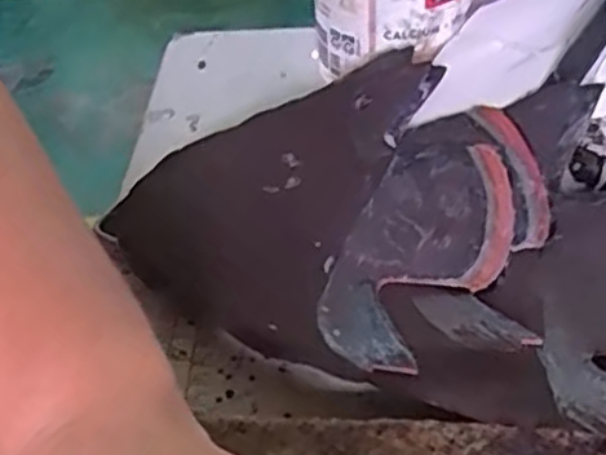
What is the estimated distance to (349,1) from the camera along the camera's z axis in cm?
45.1

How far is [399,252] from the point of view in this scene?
35.8cm

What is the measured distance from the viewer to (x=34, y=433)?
0.685 ft

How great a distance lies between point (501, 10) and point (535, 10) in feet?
0.07

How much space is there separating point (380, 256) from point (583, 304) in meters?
0.08

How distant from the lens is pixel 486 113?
16.18 inches

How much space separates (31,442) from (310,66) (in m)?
0.35

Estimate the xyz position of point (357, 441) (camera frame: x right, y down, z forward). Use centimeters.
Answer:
(1.8, 7.2, 28.6)

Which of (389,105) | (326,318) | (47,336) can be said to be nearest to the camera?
(47,336)

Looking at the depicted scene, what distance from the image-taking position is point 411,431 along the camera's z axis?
287 millimetres

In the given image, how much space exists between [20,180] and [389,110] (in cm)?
20.6

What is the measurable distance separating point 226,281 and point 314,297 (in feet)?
0.13

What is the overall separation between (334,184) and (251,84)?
0.472 feet

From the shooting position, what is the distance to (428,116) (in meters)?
0.42

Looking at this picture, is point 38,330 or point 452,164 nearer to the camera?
point 38,330

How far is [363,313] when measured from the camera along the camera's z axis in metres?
0.33

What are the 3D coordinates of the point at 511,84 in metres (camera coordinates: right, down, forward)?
(0.102, -0.070, 0.416)

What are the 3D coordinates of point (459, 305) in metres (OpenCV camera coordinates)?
(0.062, 0.031, 0.337)

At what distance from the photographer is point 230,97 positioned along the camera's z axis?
0.51m

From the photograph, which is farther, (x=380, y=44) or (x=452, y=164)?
(x=380, y=44)

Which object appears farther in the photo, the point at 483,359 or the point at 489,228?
the point at 489,228

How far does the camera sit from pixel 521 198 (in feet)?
1.25

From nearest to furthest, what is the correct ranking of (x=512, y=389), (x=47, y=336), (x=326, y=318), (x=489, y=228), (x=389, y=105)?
(x=47, y=336)
(x=512, y=389)
(x=326, y=318)
(x=489, y=228)
(x=389, y=105)
